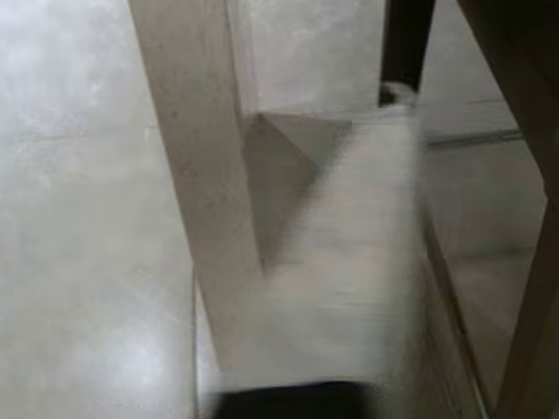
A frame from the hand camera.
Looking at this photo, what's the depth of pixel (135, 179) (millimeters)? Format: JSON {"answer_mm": 1154}
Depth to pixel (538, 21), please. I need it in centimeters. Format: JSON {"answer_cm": 44.5}
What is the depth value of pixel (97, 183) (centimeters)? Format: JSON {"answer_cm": 115.2}
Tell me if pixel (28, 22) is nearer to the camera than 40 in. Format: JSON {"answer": false}
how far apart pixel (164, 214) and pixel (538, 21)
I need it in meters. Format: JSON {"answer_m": 0.743}
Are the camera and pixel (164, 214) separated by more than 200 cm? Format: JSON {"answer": false}
